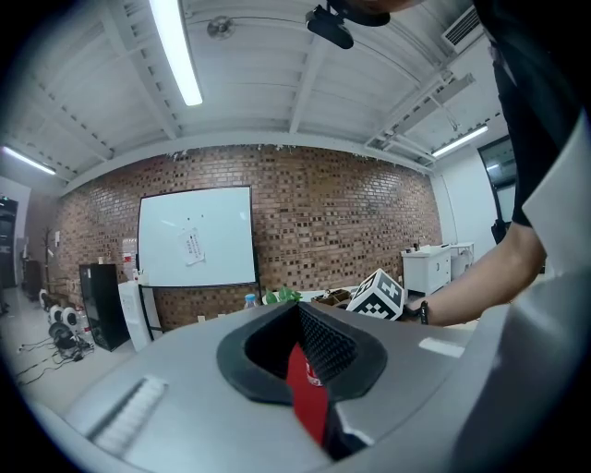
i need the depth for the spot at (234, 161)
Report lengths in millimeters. 1541
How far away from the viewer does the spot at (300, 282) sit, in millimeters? 1562
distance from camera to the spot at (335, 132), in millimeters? 2003
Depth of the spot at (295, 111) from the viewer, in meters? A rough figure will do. 1.44
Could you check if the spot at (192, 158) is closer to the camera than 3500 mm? yes
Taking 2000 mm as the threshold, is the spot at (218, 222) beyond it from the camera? no
